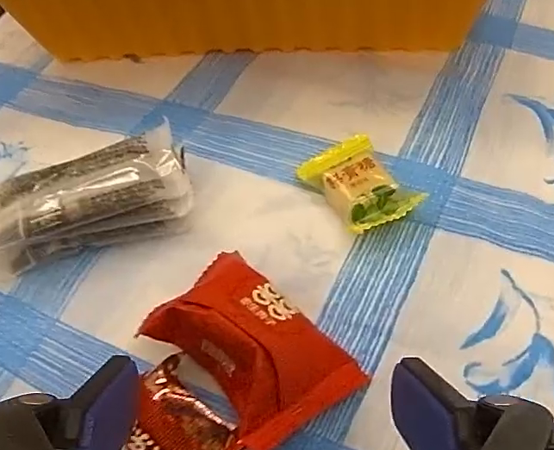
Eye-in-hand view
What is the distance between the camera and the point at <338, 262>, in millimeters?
228 mm
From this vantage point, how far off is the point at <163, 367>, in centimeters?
19.5 cm
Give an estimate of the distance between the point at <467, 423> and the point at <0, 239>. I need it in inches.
7.4 in
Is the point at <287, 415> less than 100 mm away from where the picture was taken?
nope
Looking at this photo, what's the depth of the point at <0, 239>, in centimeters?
22.6 cm
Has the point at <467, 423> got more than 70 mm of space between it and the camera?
yep
